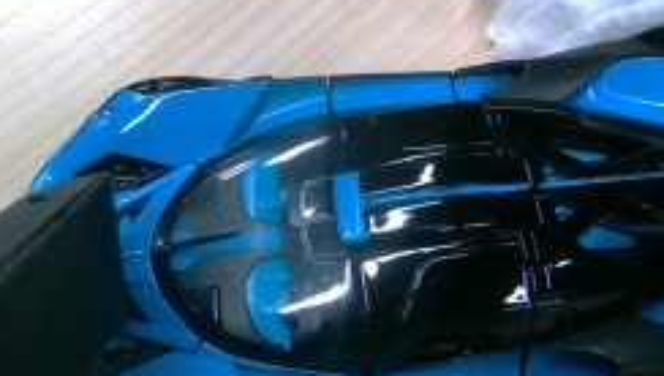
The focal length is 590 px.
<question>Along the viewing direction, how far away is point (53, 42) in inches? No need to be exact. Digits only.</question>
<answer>5</answer>
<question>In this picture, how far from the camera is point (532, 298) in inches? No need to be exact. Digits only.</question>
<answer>3</answer>
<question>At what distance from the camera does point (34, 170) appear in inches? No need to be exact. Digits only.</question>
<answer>5</answer>
